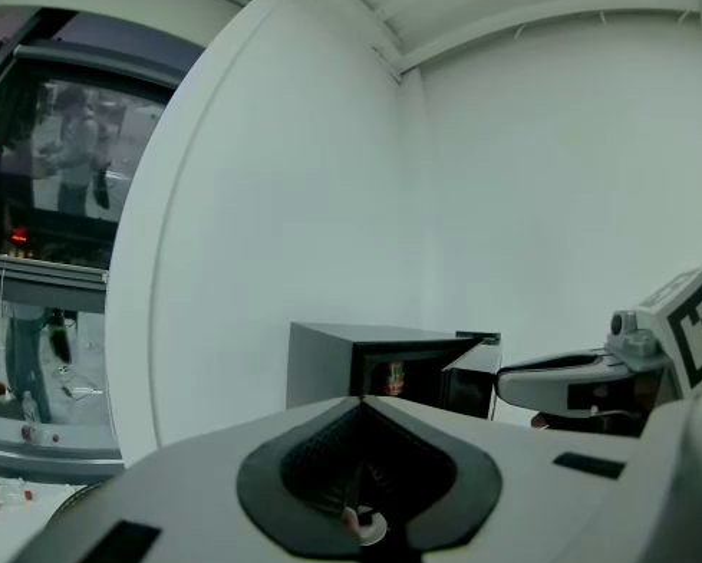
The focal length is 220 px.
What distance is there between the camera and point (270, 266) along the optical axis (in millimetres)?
585

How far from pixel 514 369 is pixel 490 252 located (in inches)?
31.68

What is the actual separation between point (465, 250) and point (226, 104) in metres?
1.024

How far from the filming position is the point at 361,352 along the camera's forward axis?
0.972 feet

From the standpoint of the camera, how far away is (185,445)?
0.052 m

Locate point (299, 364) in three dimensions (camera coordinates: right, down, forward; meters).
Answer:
(-0.122, 0.195, 0.485)

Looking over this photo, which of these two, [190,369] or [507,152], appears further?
[507,152]

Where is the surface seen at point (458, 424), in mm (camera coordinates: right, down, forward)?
(43, 58, 73)

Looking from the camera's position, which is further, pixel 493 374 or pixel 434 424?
pixel 493 374

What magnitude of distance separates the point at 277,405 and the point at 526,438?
66.2 centimetres

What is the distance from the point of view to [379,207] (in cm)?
92.3

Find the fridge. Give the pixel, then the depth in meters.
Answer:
[340, 351], 0.317 meters

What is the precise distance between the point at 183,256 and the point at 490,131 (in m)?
1.318

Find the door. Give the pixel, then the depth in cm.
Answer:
(470, 374), 17.0 cm

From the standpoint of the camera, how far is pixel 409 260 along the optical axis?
3.246ft

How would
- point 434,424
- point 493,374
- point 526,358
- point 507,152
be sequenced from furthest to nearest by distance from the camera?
point 507,152 > point 526,358 > point 493,374 > point 434,424

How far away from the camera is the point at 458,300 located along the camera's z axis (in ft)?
2.833

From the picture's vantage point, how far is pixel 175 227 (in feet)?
1.379

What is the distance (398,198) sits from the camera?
1.030m
